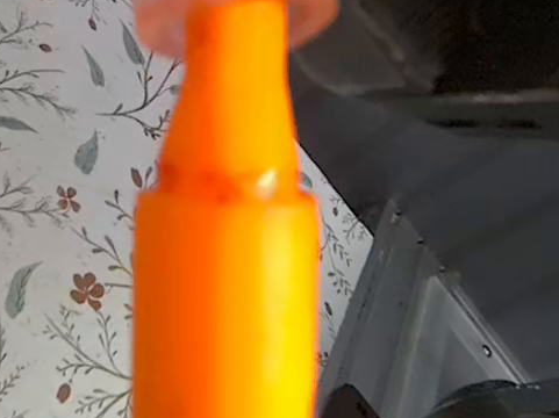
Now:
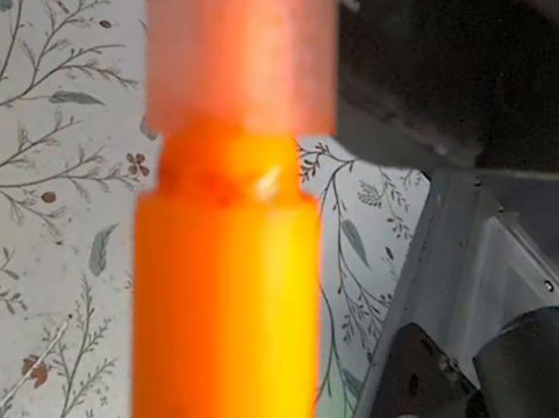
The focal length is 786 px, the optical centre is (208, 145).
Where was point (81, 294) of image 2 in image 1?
out of view
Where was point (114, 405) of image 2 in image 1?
out of view
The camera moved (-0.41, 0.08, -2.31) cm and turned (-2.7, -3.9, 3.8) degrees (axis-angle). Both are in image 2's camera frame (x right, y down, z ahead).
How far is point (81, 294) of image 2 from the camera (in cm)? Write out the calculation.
Match in image 1: out of view, so can't triangulate
Depth ~ 35.3 cm
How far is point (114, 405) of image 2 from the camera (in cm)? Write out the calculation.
Match in image 1: out of view, so can't triangulate
Depth ~ 33.4 cm
